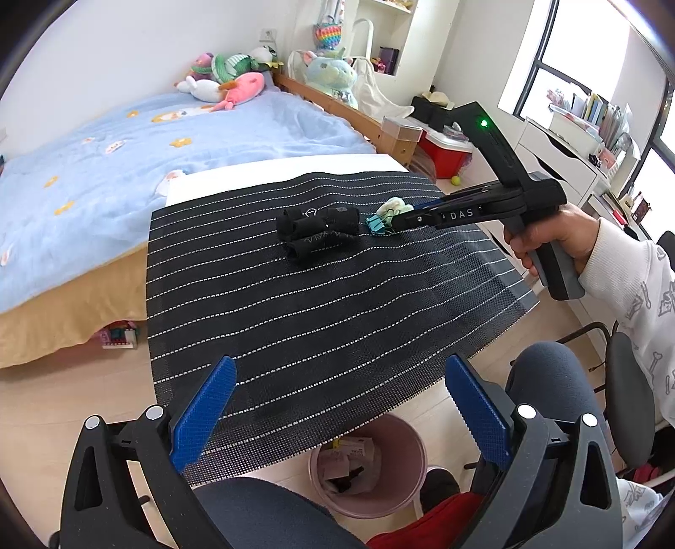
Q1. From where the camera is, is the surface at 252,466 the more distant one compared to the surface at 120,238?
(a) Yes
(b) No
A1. b

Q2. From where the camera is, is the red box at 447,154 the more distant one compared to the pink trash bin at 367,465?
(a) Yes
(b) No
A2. a

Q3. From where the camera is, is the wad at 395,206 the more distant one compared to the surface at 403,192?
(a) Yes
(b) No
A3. b

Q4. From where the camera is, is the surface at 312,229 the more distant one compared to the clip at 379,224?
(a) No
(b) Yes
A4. a

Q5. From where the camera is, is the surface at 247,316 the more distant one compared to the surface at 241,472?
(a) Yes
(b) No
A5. a

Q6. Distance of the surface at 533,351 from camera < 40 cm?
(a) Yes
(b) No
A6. a

